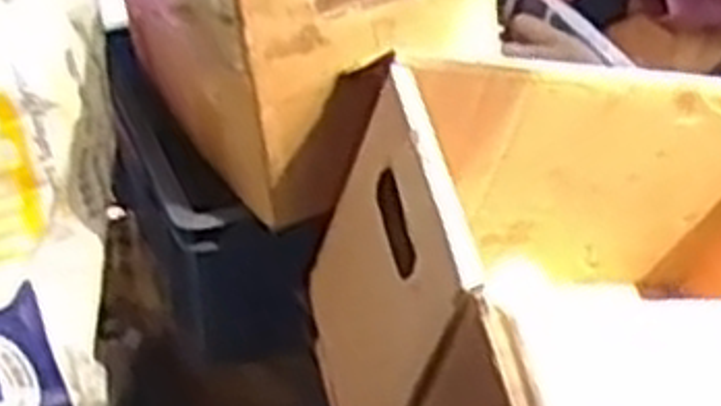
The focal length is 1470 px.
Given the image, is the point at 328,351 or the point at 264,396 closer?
the point at 328,351

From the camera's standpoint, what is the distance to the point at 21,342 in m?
1.042

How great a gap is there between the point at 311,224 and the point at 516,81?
0.172 meters

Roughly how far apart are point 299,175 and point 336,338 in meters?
0.113

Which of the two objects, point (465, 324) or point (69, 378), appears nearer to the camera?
point (465, 324)

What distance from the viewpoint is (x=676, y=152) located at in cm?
97.3

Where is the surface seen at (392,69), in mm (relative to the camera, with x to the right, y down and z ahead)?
(19, -78, 863)

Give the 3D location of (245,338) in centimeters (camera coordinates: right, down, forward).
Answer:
(-8.6, 10.1, 110.1)

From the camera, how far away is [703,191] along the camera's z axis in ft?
3.336

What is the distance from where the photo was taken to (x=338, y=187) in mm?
946

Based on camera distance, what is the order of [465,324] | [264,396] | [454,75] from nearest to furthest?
[465,324] → [454,75] → [264,396]

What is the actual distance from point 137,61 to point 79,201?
8.22 inches

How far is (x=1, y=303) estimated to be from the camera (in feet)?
3.419

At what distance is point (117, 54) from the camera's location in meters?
1.224

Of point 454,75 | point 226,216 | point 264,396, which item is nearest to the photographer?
point 454,75

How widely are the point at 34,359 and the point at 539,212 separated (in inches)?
14.62

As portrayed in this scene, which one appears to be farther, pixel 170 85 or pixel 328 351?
pixel 170 85

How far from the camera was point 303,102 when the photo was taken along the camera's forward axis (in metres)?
0.963

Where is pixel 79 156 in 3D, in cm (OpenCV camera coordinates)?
(-19.7, -3.3, 104.1)

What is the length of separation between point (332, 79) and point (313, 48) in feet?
0.092

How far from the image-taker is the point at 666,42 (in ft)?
4.290

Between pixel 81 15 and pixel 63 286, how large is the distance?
194 mm

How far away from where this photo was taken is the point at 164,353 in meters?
1.168
